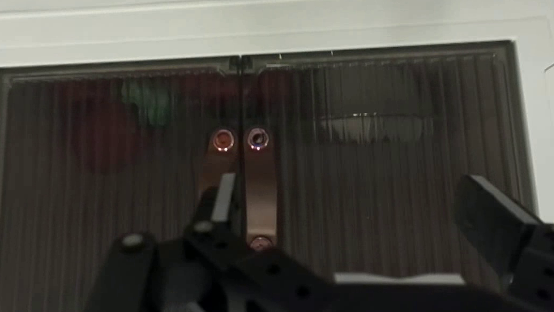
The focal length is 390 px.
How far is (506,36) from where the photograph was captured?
280 millimetres

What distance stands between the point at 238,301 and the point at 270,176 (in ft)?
0.580

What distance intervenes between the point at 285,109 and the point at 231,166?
58mm

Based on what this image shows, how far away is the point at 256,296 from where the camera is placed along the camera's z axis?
9.0 centimetres

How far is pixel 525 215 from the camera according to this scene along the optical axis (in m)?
0.129

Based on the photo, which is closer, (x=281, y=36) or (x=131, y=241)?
(x=131, y=241)

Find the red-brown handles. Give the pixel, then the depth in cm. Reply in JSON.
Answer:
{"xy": [261, 190], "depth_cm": 27.2}

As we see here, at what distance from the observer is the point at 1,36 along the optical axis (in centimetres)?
30.1

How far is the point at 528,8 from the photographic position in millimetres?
281

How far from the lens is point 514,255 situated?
0.415 feet

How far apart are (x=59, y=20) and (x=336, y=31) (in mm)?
213

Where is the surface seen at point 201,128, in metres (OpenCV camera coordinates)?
(-0.055, -0.021, 0.288)

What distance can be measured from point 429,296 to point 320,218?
0.598ft

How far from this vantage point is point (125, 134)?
29.0 cm

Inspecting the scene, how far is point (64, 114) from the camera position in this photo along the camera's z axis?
0.967 feet

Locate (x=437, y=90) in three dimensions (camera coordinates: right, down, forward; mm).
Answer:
(116, -47, 283)

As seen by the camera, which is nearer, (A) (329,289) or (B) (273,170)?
(A) (329,289)
